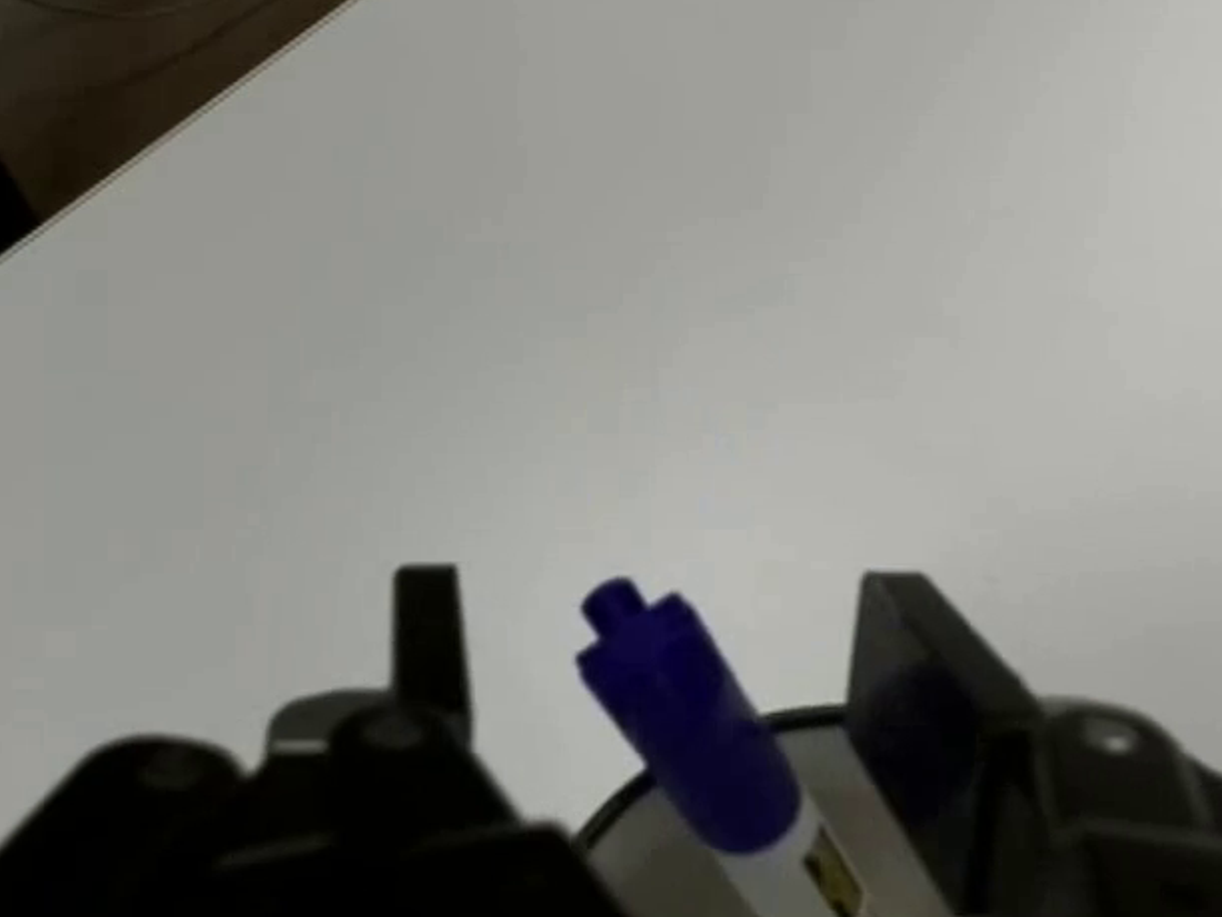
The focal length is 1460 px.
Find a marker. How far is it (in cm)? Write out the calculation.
Position in the image: (657, 674)
Endpoints: (685, 818), (783, 753)
Span in the image = √((783 − 685)² + (818 − 753)²) = 118 px
Real span ≈ 1.5 cm
Depth = focal length × real span ÷ span in the image = 1460 × 1.5 ÷ 118 = 18.6 cm
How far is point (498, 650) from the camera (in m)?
0.30
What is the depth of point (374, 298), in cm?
32.4
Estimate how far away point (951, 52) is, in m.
0.33
